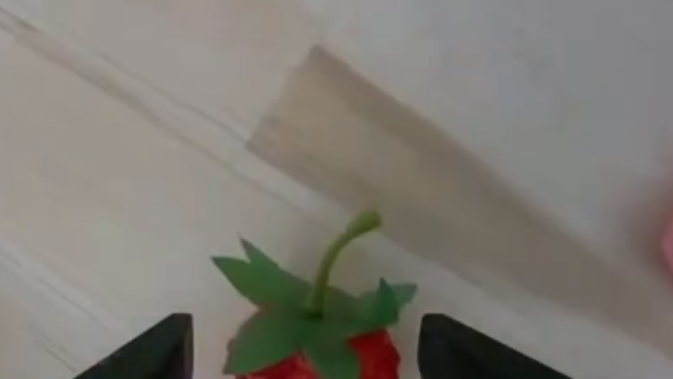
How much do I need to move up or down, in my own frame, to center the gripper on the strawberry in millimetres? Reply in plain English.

Relative to where the jaws point in the wrist view, the strawberry is 2 mm down.

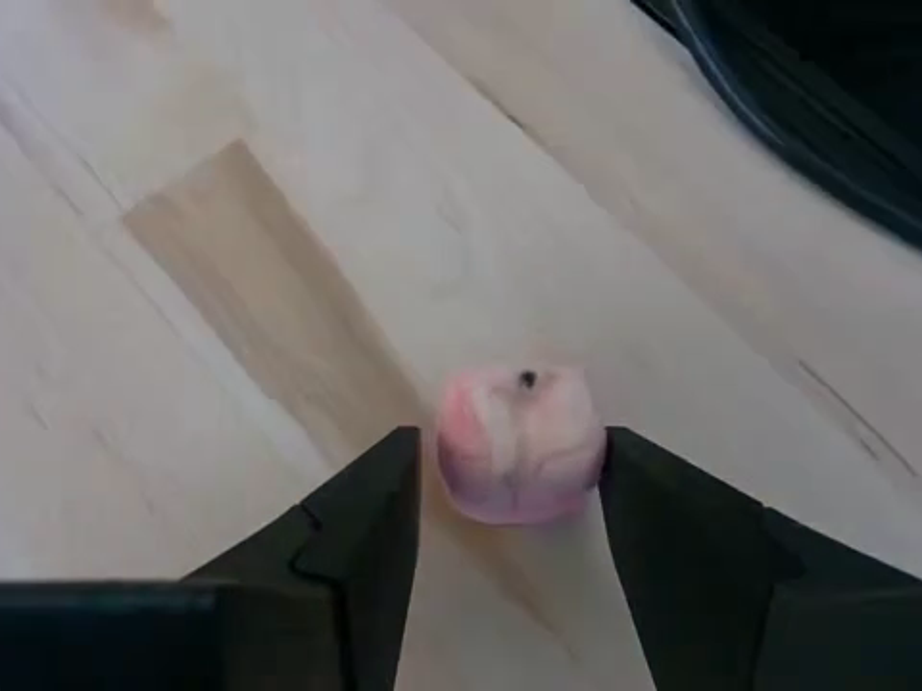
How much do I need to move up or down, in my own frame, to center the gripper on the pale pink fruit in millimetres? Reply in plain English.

Relative to where the jaws point in the wrist view, the pale pink fruit is 8 mm up.

